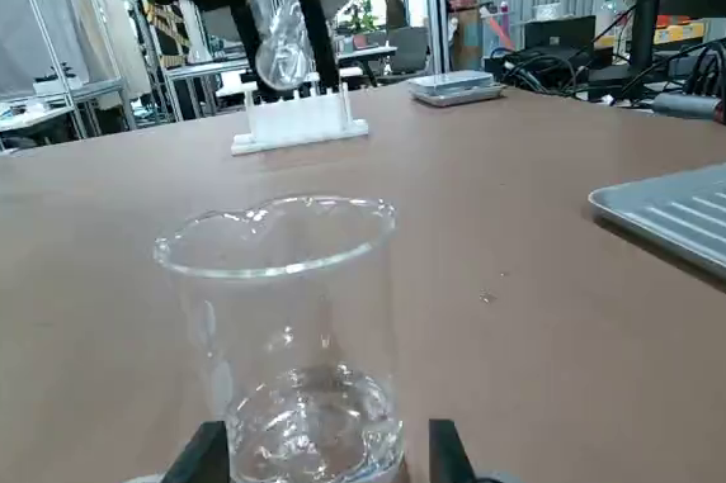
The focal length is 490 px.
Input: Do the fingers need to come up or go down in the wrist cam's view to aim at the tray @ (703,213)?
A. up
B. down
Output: A
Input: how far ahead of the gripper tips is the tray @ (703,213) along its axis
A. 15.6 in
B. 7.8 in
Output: B
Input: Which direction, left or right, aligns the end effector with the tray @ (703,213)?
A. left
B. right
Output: B
